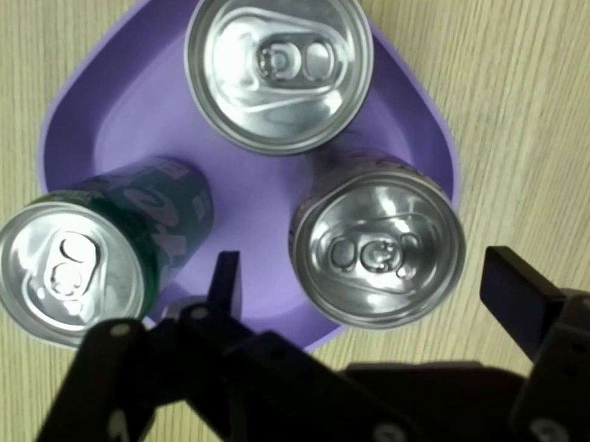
[request] In this picture, how far from the camera is point column 202, row 239? Report lengths in centimeters. Round it. Answer in JSON.
[reply] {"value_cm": 24}
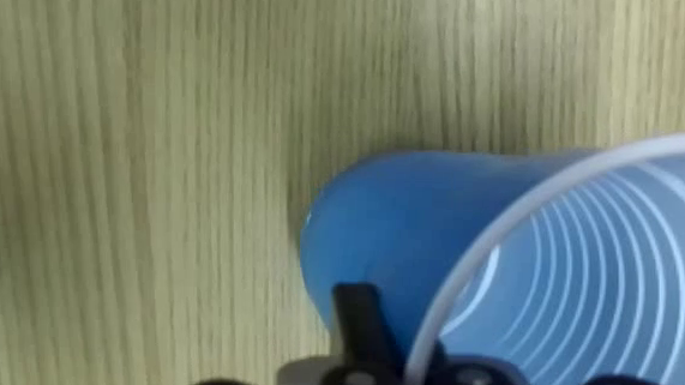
[request] In this picture, how far from the camera is point column 618, row 284? Report lengths in centimeters. Round it. Answer in JSON.
[reply] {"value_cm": 21}
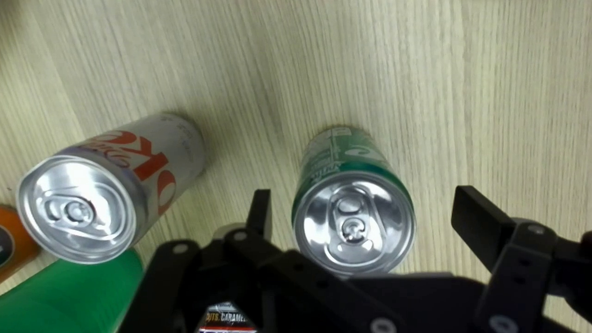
[request] In this picture, how far from the camera is point column 539, row 156? Report lengths in centimeters. Round it. Answer in JSON.
[reply] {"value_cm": 24}
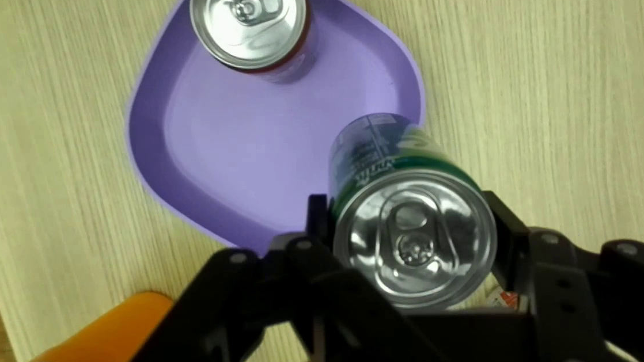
[request] In this picture, how far from the camera is point column 270, row 256? Report lengths in centimeters. Round it. Answer in JSON.
[reply] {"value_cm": 13}
